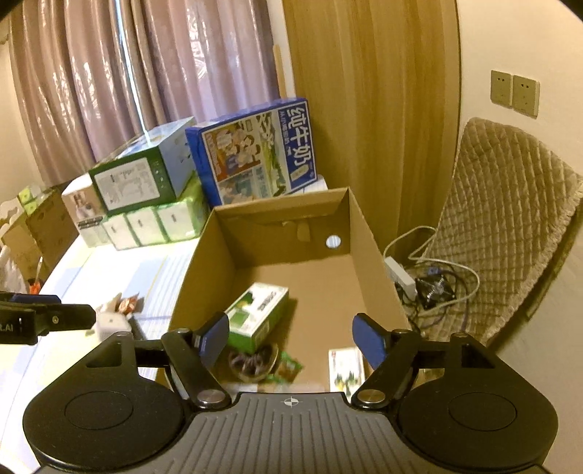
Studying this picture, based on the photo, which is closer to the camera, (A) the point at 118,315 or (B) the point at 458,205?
(A) the point at 118,315

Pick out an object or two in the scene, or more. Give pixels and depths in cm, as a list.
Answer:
- green box [256,315]: 33.2 cm
- cardboard box [372,255]: 30.5 cm
- green packet [287,366]: 30.8 cm

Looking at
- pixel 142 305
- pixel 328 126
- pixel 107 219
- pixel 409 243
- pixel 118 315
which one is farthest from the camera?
pixel 409 243

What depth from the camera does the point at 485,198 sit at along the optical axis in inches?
21.78

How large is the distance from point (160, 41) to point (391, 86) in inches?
49.16

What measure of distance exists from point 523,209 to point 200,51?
149.6 centimetres

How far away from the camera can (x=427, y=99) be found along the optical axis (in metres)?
0.621

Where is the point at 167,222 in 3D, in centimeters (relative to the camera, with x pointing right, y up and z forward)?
(-27.1, 6.4, 55.1)

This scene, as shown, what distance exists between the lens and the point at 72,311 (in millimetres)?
139

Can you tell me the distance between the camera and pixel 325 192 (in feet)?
1.284

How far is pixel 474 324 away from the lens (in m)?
0.606

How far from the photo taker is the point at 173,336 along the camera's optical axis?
0.282 ft

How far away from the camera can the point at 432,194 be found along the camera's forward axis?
824mm

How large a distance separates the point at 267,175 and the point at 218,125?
0.561 feet

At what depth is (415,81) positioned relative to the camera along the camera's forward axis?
58.7cm

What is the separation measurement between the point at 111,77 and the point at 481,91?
1.724 meters

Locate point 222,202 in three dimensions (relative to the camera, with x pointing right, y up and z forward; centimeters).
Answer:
(-14.6, 10.6, 55.8)

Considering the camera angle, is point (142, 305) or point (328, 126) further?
point (328, 126)
